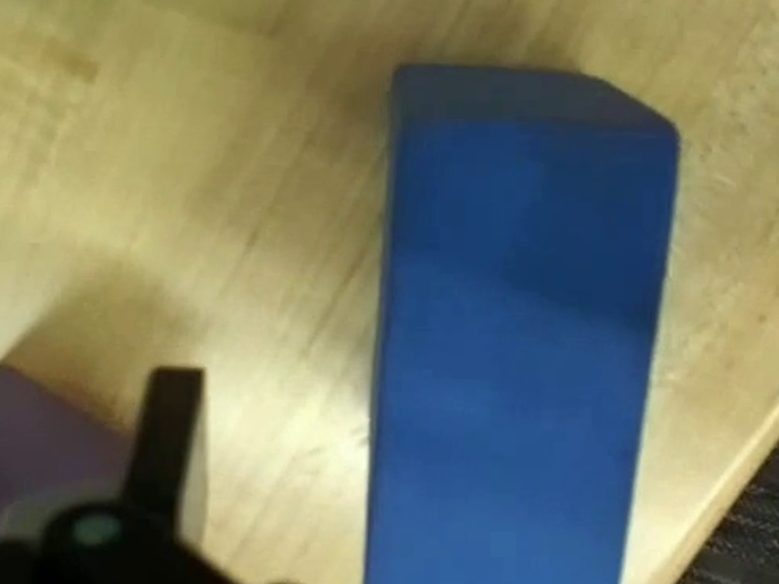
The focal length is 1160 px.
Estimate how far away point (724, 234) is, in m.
0.229
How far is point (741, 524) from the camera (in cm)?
135.5
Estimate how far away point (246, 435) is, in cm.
24.7
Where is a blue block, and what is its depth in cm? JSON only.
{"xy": [518, 378], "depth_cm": 16.1}
